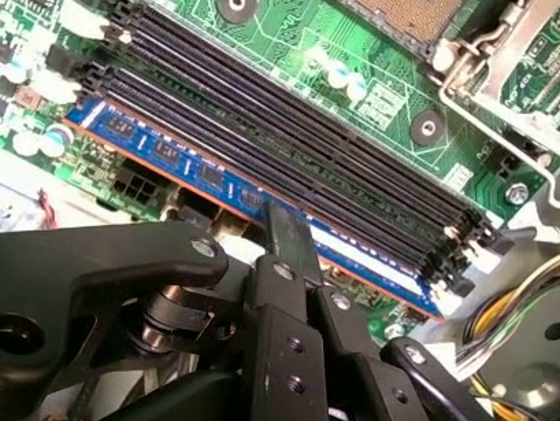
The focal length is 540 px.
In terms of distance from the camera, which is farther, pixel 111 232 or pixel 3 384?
pixel 111 232

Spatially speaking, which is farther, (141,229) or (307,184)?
(307,184)

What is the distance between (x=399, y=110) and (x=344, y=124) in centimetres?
1.9

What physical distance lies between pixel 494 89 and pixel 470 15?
0.078 ft

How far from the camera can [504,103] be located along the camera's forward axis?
0.614 feet

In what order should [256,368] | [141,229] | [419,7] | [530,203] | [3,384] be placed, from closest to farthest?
1. [3,384]
2. [256,368]
3. [141,229]
4. [419,7]
5. [530,203]

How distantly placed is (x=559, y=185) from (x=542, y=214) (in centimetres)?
1.3

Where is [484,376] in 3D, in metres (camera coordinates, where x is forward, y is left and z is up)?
(0.252, -0.095, -0.078)

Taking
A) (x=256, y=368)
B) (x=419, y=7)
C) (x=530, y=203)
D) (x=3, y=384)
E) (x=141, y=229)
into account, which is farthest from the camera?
(x=530, y=203)

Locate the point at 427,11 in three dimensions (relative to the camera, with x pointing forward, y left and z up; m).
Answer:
(0.172, -0.045, 0.060)

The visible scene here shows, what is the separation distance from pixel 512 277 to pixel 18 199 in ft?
0.655

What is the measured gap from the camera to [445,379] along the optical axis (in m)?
0.113

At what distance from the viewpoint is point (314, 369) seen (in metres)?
0.090

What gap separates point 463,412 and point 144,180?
0.397 ft

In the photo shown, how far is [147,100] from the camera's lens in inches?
6.78

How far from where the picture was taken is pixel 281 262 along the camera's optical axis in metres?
0.131

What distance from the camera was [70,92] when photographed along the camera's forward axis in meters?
0.159

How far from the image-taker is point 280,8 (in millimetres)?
169

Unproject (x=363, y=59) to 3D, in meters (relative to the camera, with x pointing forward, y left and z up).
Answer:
(0.177, -0.026, 0.048)

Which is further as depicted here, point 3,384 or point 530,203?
point 530,203

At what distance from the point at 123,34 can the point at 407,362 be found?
4.77 inches

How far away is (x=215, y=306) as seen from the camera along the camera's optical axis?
11.0cm

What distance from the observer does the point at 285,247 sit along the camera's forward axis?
144mm
